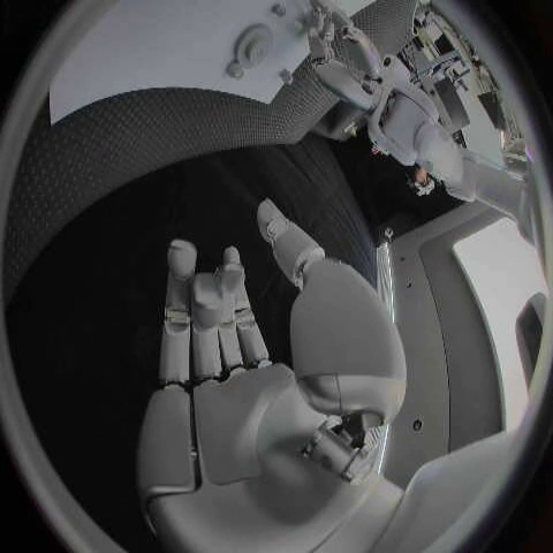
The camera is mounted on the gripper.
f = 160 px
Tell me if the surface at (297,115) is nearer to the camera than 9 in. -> nope
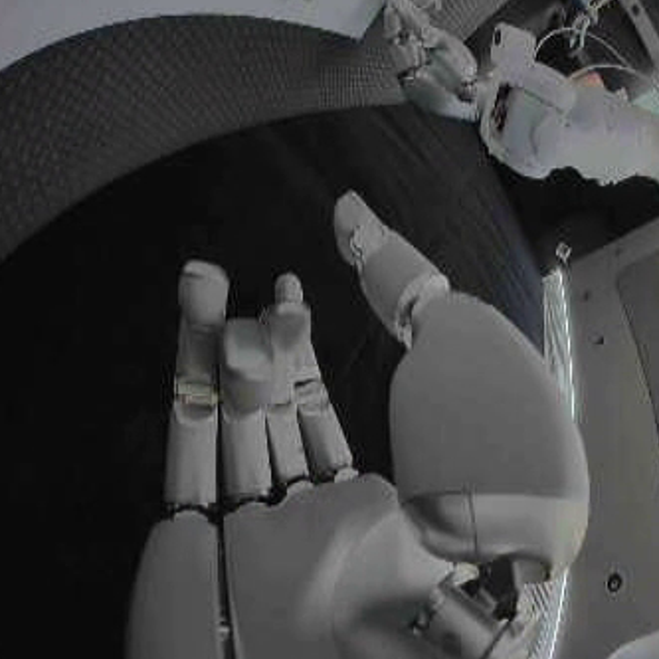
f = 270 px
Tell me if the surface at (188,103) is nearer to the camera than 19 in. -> yep
